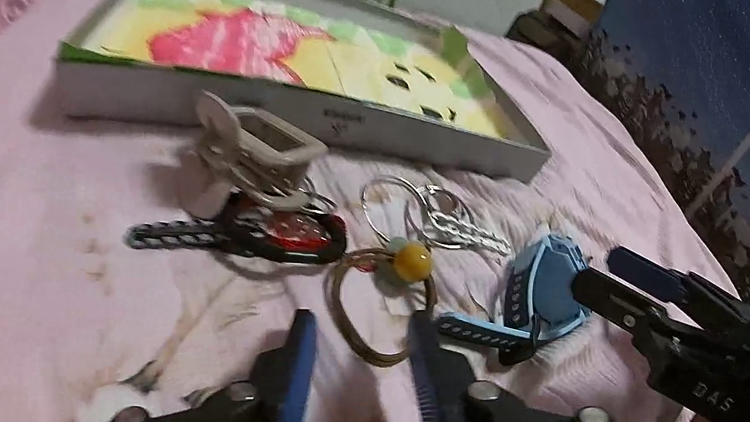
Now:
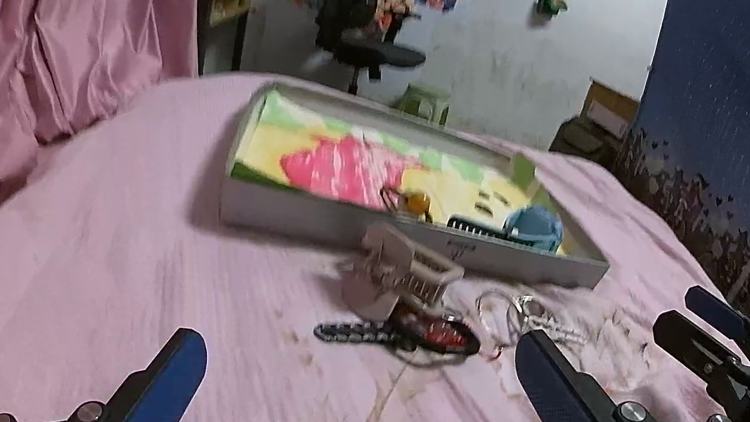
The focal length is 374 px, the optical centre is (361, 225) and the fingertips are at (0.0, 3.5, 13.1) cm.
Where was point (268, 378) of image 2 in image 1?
[52, 301]
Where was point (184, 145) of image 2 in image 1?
[53, 39]
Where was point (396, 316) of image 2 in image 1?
[232, 211]
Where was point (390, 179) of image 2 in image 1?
[282, 49]
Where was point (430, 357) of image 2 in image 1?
[276, 264]
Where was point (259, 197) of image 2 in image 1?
[87, 77]
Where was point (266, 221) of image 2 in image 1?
[103, 107]
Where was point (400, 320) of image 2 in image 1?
[235, 216]
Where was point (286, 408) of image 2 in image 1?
[61, 341]
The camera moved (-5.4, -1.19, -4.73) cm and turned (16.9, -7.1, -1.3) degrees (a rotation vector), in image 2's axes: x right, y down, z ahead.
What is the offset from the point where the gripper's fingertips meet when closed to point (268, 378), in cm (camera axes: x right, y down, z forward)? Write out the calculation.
In image 1: (52, 301)
Lens distortion: too large to triangulate
Depth ≈ 13.9 cm
Right of the camera ≈ -3.7 cm
Down from the camera ≈ 6.2 cm
From the fingertips = (right, down, depth) − fingertips = (-3.7, 6.2, 13.9) − (0.0, 3.5, 13.1) = (-3.7, 2.7, 0.8) cm
Between the fingers? no
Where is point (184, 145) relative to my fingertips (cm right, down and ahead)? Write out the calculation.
In image 1: (53, 39)
Lens distortion: too large to triangulate
Depth ≈ 30.0 cm
Right of the camera ≈ -15.6 cm
Down from the camera ≈ -7.1 cm
From the fingertips = (right, down, depth) − fingertips = (-15.6, -7.1, 30.0) − (0.0, 3.5, 13.1) = (-15.6, -10.6, 16.9) cm
Between the fingers? no
